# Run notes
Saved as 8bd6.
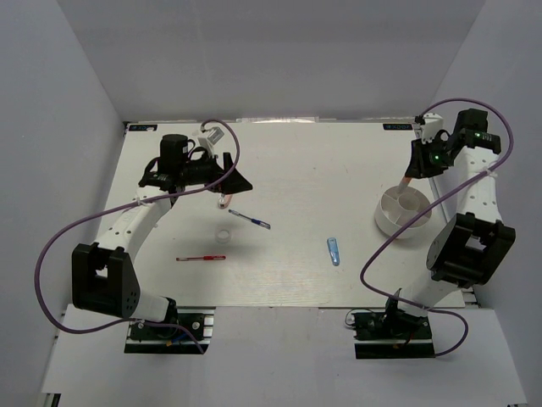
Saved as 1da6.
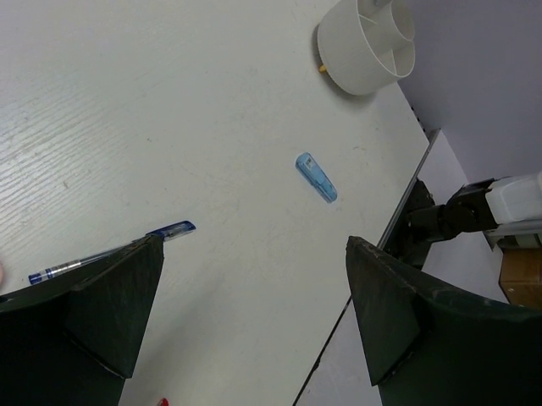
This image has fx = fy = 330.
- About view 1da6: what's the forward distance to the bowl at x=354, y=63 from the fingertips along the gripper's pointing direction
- 38.1 cm
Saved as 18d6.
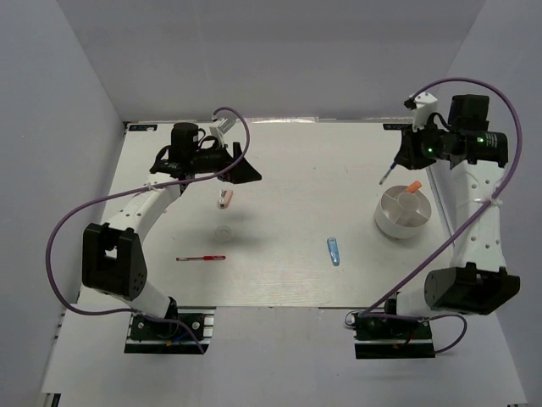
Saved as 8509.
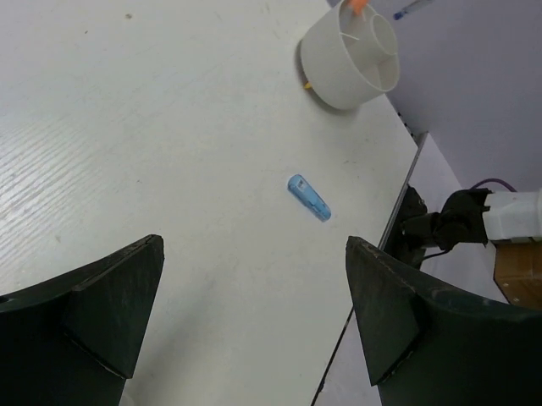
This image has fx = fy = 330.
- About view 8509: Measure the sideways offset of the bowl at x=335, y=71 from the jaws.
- right: 10.3 cm
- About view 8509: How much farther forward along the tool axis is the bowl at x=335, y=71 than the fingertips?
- 36.7 cm
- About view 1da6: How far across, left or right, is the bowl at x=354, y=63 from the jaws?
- right: 13.3 cm
